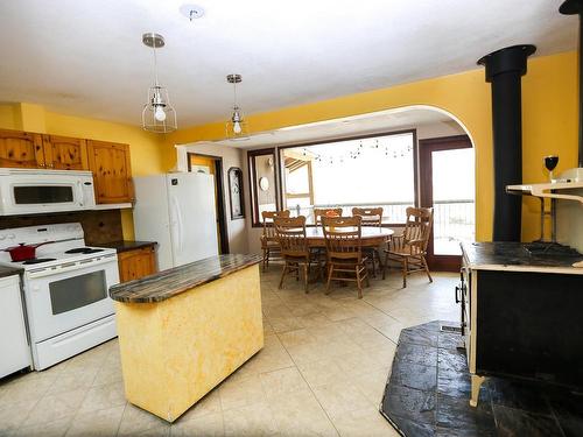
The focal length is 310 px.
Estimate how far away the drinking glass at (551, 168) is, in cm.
205.1
